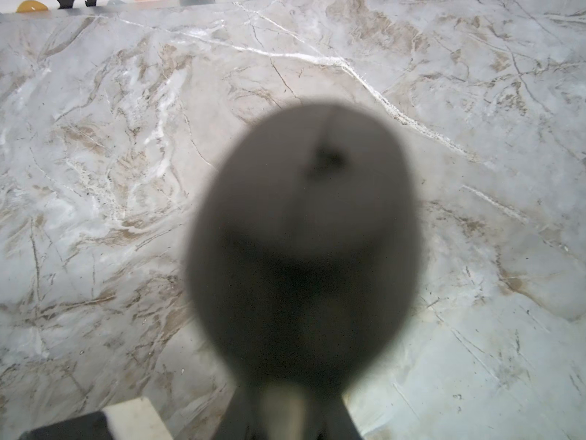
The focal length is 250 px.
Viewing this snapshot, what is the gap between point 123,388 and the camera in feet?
0.75

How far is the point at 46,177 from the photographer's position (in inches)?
11.26

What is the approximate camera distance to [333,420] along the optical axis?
0.208 ft

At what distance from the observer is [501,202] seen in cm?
26.3

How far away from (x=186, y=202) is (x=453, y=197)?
0.29 m

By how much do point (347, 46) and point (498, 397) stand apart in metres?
0.38

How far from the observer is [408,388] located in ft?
0.73

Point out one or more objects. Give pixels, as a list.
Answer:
- hammer [302, 244]

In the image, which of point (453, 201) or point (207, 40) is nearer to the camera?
point (453, 201)

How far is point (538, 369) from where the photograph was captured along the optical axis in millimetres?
224

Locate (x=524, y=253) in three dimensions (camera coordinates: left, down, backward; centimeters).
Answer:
(-22.8, 3.1, -25.0)

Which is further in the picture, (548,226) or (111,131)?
(111,131)

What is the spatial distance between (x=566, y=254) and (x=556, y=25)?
277 mm

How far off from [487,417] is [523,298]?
0.10 meters

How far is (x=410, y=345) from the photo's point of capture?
0.23 m

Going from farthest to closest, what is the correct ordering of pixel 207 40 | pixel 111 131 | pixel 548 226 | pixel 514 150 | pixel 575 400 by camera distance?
pixel 207 40
pixel 111 131
pixel 514 150
pixel 548 226
pixel 575 400

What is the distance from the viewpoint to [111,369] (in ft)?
0.76

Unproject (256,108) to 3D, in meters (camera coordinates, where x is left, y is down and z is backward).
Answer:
(0.045, -0.128, -0.302)
